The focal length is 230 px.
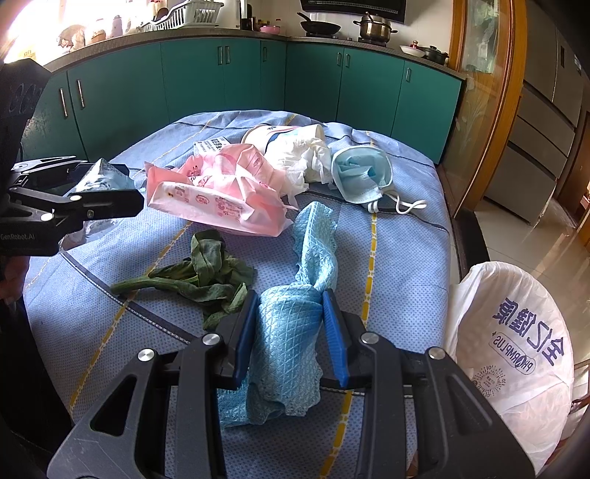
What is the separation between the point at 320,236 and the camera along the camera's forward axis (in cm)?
14.7

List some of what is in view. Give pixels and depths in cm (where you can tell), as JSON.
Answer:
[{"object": "white printed trash bag", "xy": [516, 343]}, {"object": "blue waffle-weave cloth", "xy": [288, 332], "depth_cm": 9.7}, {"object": "blue face mask", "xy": [361, 177], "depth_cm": 20.2}, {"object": "round table", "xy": [406, 258], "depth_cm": 17.6}, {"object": "pink wipes packet", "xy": [218, 199], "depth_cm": 15.1}, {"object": "paper cup", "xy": [269, 136]}]

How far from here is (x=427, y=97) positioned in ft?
3.712

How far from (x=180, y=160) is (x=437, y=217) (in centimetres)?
33.1

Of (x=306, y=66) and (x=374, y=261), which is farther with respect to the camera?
(x=306, y=66)

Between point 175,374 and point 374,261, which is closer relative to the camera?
point 175,374

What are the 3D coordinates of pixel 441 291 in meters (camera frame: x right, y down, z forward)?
(0.119, 0.042, 0.149)

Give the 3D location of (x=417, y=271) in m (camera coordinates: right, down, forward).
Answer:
(0.103, 0.026, 0.165)

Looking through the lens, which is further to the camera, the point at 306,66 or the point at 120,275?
the point at 306,66

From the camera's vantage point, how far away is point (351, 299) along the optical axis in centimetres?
14.8

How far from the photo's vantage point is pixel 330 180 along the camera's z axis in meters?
0.211

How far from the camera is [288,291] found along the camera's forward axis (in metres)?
0.115

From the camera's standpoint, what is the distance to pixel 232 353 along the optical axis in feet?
0.236

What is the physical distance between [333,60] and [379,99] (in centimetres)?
43.5

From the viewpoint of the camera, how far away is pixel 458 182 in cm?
105.1

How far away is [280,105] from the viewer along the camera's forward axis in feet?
5.085

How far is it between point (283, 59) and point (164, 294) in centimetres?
177.5

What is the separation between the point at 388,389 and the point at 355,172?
0.618 ft
